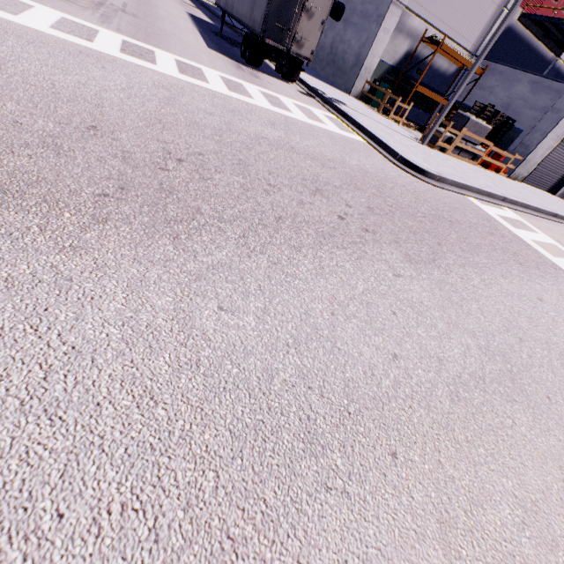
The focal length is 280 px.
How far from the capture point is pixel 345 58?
1945 cm

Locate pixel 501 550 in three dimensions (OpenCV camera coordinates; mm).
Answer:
(1450, 1769, 1859)

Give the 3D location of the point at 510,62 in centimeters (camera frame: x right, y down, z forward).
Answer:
(1690, -1625, 2084)

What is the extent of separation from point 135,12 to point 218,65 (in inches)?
234

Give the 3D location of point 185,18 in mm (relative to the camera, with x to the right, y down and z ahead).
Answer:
(-6320, -17228, 18469)

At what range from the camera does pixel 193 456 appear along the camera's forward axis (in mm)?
1615

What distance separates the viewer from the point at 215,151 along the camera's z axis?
15.9 feet

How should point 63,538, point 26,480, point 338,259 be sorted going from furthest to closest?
point 338,259 > point 26,480 > point 63,538

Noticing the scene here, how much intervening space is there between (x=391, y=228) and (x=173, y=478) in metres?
4.99

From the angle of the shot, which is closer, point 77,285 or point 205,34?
point 77,285

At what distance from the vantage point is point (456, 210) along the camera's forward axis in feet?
26.5

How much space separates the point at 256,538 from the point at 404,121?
2339 cm

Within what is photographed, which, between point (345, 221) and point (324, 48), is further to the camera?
point (324, 48)

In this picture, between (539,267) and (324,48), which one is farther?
(324,48)

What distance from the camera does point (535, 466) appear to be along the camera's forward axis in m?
2.46

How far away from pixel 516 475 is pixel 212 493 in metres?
2.48

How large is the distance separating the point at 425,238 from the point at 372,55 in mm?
17999

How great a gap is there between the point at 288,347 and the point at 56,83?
5596mm

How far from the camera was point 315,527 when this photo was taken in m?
1.58

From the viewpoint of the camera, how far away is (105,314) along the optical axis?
2031 mm

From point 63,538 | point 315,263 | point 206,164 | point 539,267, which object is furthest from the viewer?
point 539,267

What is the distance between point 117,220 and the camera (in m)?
2.76

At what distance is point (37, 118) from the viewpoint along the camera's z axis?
3.55m
